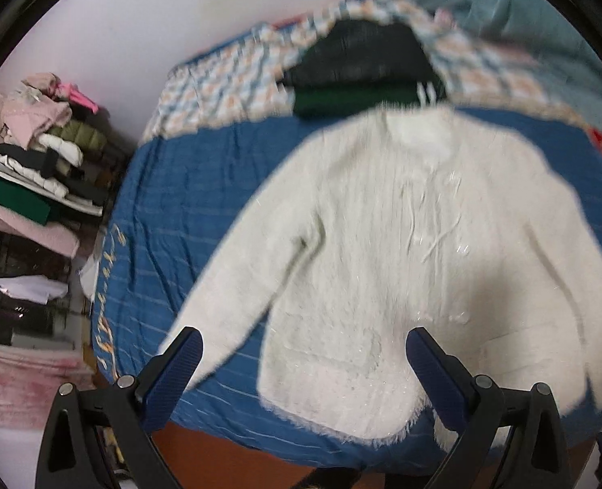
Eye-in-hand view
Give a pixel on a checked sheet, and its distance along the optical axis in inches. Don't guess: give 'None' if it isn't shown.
x=228, y=87, 25 inches

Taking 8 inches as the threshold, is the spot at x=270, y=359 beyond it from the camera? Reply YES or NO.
YES

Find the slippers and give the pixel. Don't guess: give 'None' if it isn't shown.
None

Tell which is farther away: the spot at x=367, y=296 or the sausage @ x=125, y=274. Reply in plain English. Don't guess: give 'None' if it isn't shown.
None

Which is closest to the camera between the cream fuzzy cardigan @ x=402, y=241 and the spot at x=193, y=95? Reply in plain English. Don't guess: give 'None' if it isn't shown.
In the depth comparison of the cream fuzzy cardigan @ x=402, y=241 and the spot at x=193, y=95, the closer one is the cream fuzzy cardigan @ x=402, y=241.

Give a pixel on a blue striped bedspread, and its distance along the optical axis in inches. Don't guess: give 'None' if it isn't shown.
x=188, y=192, 21 inches

